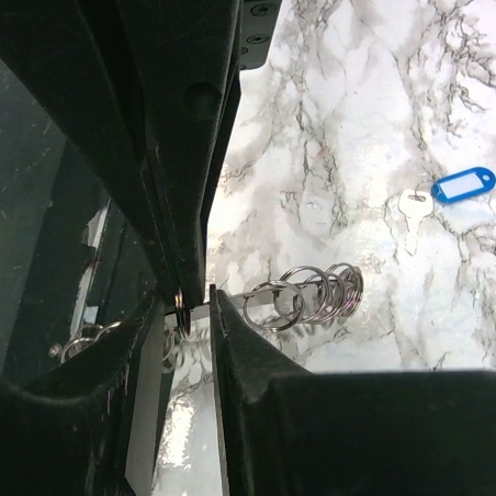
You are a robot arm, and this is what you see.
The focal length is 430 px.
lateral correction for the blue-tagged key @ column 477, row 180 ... Right.
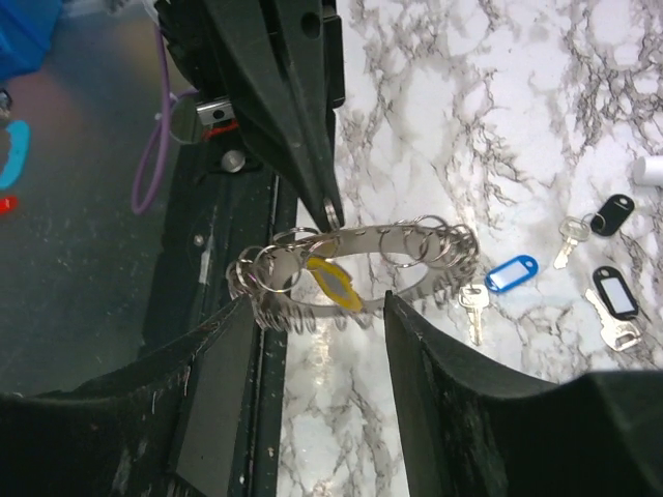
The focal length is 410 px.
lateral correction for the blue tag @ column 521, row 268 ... Right.
